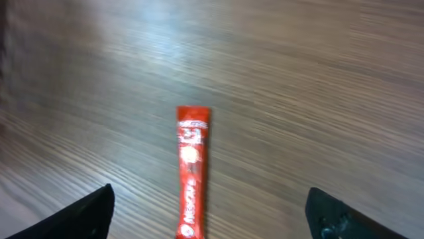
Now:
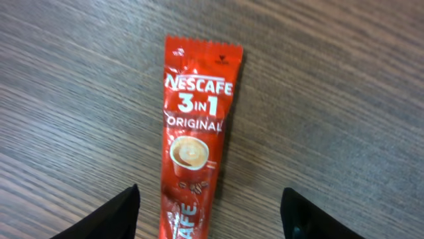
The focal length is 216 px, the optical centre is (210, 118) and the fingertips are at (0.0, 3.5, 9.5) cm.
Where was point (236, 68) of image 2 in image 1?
[206, 116]
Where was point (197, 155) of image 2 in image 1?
[193, 155]
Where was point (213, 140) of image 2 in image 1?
[200, 148]
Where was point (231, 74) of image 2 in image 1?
[204, 119]
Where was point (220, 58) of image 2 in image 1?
[199, 112]
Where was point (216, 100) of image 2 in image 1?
[200, 130]
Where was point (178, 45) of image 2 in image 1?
[182, 109]
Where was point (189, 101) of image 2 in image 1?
[188, 132]
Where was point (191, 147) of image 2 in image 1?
[191, 152]
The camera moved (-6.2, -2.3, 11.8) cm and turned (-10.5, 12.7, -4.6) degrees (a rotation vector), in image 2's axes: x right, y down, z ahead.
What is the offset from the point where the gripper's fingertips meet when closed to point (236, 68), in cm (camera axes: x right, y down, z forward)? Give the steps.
Same point in image 1: (206, 116)
Lens distortion: small
With the camera's turn undone = (206, 116) rotated by (10.5, -12.7, 4.6) degrees = (158, 73)
Disparity in x = 158 - 236 = -78 px
Pixels from centre = 158 - 210 = -52 px
Depth = (focal length * move right - pixels from centre * move ahead) / disparity = (216 * (-6.2) - (-52) * 11.8) / (-78) = (-1339.2 - (-613.6)) / (-78) = -725.6 / (-78) = 9.3 cm
Right of the camera = (x - centre x) * depth / focal length = (236 - 210) * 9.3 / 216 = 1.1 cm
Down from the camera = (y - centre y) * depth / focal length = (68 - 118) * 9.3 / 216 = -2.2 cm
From the fingertips = (right, down, depth) - fingertips = (1.1, -2.2, 9.3) - (0.0, 3.5, 9.5) = (1.1, -5.7, -0.2) cm
Would closing now pinch that exact spot? no
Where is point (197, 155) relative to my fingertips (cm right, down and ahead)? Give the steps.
Same point in image 1: (193, 155)
Lens distortion: small
With the camera's turn undone = (193, 155) rotated by (10.5, -12.7, 4.6) degrees = (142, 112)
Disparity in x = 142 - 197 = -55 px
Pixels from centre = 142 - 210 = -68 px
Depth = (focal length * move right - pixels from centre * move ahead) / disparity = (216 * (-6.2) - (-68) * 11.8) / (-55) = (-1339.2 - (-802.4)) / (-55) = -536.8 / (-55) = 9.8 cm
Right of the camera = (x - centre x) * depth / focal length = (197 - 210) * 9.8 / 216 = -0.6 cm
Down from the camera = (y - centre y) * depth / focal length = (155 - 118) * 9.8 / 216 = 1.7 cm
From the fingertips = (right, down, depth) - fingertips = (-0.6, 1.7, 9.8) - (0.0, 3.5, 9.5) = (-0.6, -1.8, 0.3) cm
Would closing now pinch that exact spot? maybe
